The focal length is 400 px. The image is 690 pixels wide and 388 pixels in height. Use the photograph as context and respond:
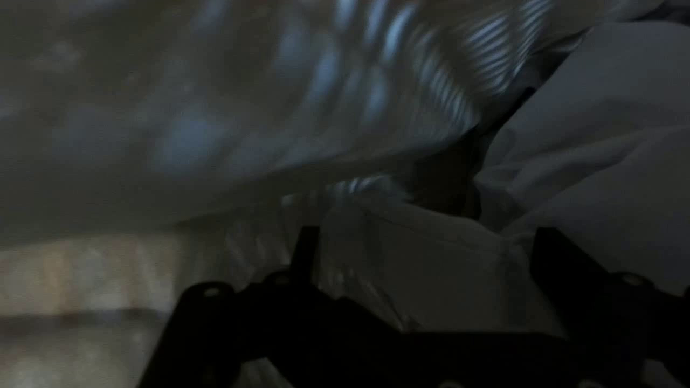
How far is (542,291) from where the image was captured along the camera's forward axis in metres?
0.150

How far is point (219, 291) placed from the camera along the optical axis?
0.348 ft

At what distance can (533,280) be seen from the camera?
0.508 ft

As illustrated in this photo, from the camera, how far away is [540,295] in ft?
0.494

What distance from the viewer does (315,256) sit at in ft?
0.458
